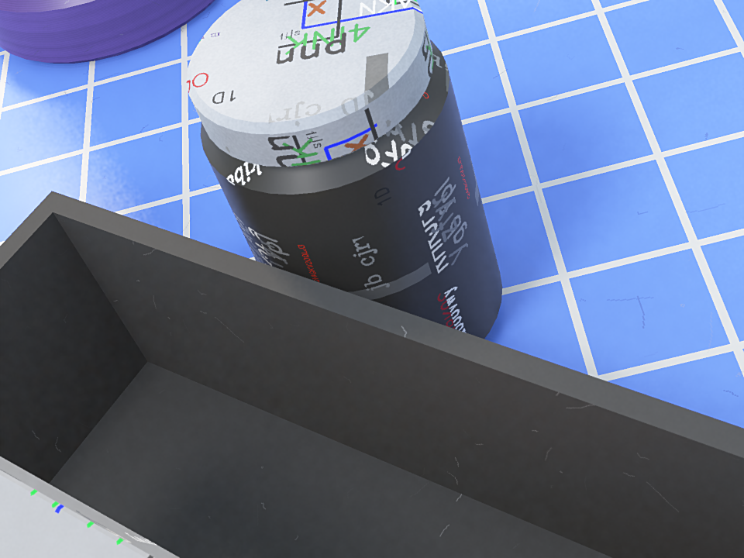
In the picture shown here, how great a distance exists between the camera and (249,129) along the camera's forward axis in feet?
0.965

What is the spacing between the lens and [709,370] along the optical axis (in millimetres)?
349

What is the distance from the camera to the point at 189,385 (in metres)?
0.389

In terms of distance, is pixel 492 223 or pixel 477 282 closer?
pixel 477 282

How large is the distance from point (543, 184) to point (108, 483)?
172 mm

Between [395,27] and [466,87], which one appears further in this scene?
[466,87]

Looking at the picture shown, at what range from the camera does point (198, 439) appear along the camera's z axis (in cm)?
37.4

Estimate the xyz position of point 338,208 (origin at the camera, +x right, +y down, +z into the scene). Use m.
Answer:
(-0.008, -0.018, 0.307)

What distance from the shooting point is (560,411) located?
272 mm

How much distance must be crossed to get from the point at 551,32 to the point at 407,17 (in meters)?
0.170

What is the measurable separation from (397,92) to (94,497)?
161 millimetres

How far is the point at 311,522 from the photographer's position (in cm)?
34.5

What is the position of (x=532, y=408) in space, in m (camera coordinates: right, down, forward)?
(0.037, 0.030, 0.278)

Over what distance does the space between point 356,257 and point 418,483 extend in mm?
70

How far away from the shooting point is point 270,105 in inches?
11.66

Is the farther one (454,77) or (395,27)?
(454,77)

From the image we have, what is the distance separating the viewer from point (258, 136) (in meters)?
0.294

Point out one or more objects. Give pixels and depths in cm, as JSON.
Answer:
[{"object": "jar", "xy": [348, 153], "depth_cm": 29.9}]
